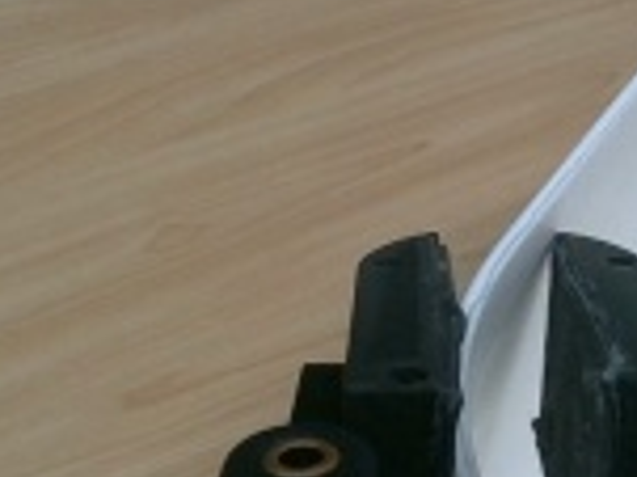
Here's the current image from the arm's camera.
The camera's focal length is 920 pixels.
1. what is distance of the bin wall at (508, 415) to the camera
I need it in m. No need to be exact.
Its depth is about 0.13 m.
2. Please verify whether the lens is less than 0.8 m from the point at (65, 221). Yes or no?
Yes
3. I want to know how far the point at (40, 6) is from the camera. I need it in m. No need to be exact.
Estimated at 0.42 m.
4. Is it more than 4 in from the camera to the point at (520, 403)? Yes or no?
Yes
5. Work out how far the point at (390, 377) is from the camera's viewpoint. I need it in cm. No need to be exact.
The point at (390, 377) sits about 8 cm away.
